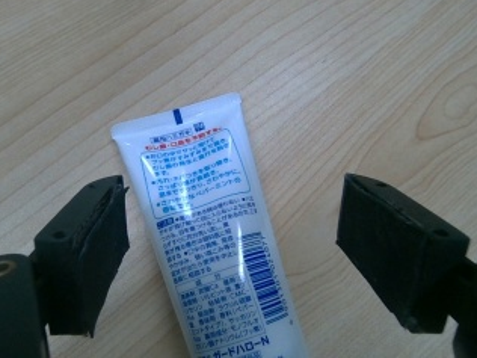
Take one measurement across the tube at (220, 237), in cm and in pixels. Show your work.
True size ~ 4.9 cm
Edges: (155, 255), (271, 224)
Apparent size = sqrt((271 - 155)**2 + (255 - 224)**2) = 120 px
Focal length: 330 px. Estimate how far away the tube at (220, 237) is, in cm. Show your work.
Distance = focal length * true size / apparent size = 330 * 4.9 / 120 = 13.5 cm
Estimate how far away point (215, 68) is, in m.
0.165
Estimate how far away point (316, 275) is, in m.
0.148
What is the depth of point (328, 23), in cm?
17.1
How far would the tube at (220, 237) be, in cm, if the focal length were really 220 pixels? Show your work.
Distance = focal length * true size / apparent size = 220 * 4.9 / 120 = 9.0 cm
